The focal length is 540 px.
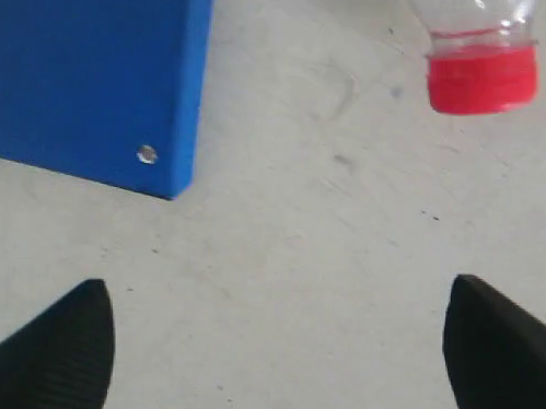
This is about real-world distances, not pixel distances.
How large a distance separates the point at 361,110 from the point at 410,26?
3.6 centimetres

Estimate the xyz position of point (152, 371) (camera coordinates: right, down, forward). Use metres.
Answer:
(-0.059, 0.082, 0.275)

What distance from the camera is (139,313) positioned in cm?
26.7

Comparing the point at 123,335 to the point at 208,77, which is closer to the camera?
the point at 208,77

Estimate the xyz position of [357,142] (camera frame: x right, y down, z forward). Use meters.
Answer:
(0.034, -0.025, 0.215)

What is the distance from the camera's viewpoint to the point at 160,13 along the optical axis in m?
0.199

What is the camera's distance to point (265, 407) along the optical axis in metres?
0.265

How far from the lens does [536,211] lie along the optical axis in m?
0.206

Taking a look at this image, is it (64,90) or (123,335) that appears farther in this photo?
(123,335)

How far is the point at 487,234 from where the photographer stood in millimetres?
214

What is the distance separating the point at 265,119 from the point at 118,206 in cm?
8.2

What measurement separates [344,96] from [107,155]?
9.9 cm

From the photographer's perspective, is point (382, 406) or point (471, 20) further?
point (382, 406)

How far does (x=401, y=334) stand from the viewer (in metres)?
0.236

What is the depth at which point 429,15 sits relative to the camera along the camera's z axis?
0.638 ft

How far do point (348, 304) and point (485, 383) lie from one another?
0.135m

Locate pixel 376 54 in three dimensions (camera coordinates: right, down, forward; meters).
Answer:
(0.040, -0.058, 0.203)

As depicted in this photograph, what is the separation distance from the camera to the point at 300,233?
234mm

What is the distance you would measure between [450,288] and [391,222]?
3.6 centimetres

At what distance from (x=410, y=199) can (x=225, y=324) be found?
0.105 meters

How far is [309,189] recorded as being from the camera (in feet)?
0.743
